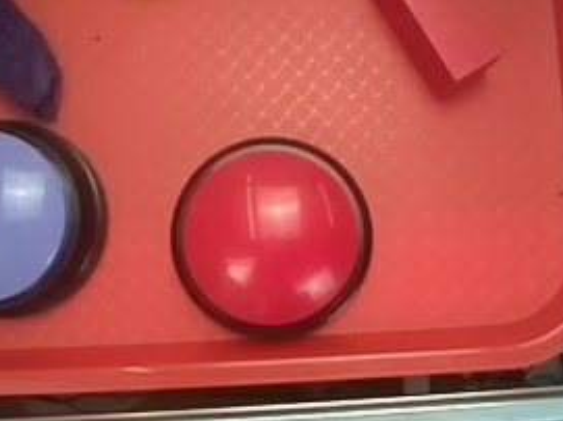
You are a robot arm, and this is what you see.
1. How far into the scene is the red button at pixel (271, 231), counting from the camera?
27.9 centimetres
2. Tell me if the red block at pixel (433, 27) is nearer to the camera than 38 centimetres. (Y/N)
Y
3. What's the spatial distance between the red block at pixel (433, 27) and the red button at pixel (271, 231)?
11.3 centimetres
